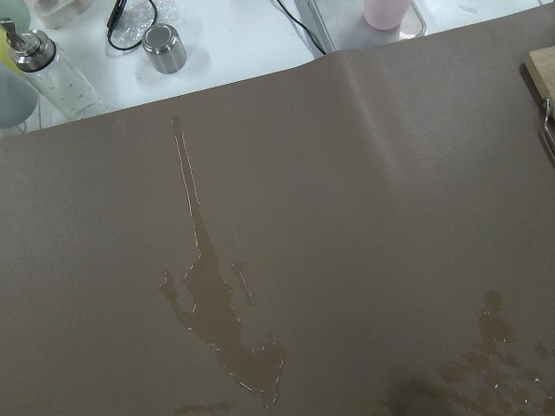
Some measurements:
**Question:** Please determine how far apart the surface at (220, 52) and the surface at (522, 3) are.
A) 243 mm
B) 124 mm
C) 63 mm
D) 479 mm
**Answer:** D

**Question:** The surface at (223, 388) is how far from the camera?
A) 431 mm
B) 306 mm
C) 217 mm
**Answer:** A

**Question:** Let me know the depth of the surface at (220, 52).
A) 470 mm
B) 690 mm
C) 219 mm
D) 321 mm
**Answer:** B

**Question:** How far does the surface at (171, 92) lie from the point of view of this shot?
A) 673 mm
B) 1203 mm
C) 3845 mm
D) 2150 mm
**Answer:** A

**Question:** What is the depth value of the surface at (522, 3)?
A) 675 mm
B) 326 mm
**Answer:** A

